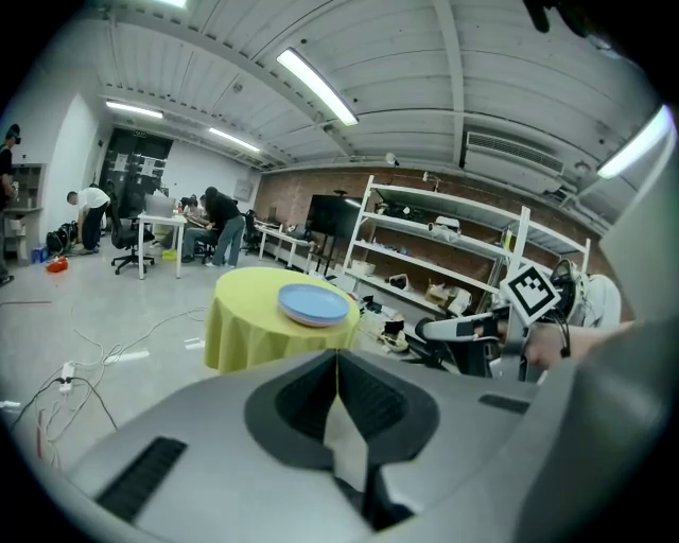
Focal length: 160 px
The camera is separated from the spot at (401,300) by 241 cm.
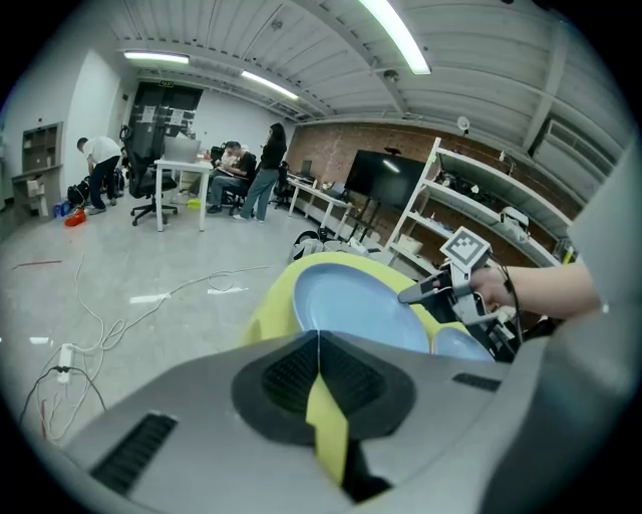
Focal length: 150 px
The camera is separated from the spot at (254,194) by 209 cm.
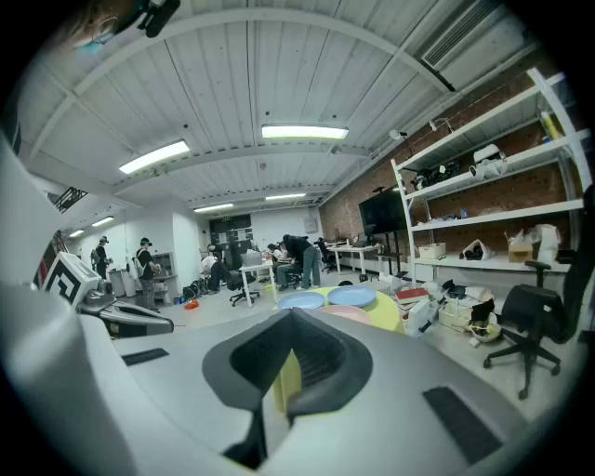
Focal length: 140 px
The camera is separated from the spot at (171,305) by 255 cm.
